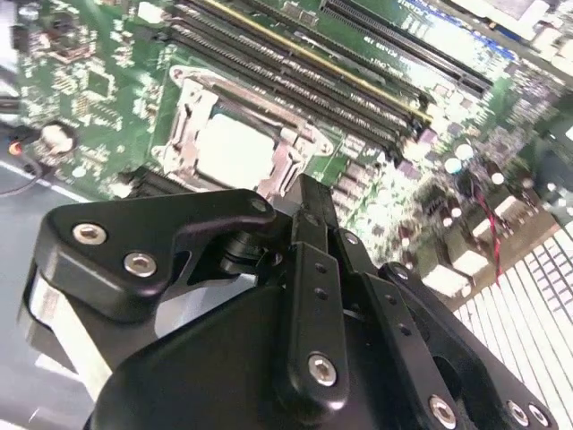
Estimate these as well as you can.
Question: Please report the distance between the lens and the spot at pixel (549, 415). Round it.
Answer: 3 in

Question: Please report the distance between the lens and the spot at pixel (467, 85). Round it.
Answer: 7 in

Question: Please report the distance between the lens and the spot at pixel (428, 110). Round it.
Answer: 7 in

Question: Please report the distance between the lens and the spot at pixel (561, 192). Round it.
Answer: 7 in

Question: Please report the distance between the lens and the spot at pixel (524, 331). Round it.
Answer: 7 in

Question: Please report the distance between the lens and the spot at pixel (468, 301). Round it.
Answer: 8 in

